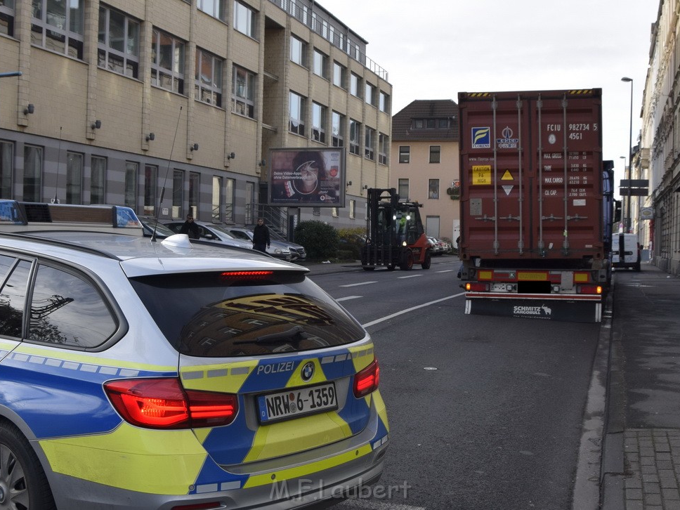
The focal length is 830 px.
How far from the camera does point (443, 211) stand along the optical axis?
260 feet

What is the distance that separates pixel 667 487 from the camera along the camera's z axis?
15.5 feet

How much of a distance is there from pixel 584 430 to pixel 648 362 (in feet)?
10.5

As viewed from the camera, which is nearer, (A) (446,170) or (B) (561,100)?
(B) (561,100)

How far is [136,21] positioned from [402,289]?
15.9 meters

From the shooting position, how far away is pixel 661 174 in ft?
163

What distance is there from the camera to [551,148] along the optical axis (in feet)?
45.3

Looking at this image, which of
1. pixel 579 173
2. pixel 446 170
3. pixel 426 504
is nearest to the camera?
pixel 426 504

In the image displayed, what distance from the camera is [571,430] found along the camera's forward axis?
658 cm

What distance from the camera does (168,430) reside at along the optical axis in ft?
10.3

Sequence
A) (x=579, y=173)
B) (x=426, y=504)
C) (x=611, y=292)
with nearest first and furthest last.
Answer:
1. (x=426, y=504)
2. (x=579, y=173)
3. (x=611, y=292)

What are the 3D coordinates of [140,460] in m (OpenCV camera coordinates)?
(-0.75, 0.77, 3.08)

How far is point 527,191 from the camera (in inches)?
549

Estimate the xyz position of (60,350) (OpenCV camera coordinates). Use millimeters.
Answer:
(-1164, 399, 3432)

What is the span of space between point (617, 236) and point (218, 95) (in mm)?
18867

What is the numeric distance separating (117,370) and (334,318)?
46.1 inches

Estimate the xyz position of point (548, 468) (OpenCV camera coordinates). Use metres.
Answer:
(1.40, 1.43, 5.53)

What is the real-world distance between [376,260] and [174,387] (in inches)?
1161

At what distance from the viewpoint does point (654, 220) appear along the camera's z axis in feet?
179

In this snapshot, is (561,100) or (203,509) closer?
(203,509)

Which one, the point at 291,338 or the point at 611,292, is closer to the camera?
the point at 291,338

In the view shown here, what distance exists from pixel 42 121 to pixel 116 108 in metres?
3.92

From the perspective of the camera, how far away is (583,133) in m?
13.6
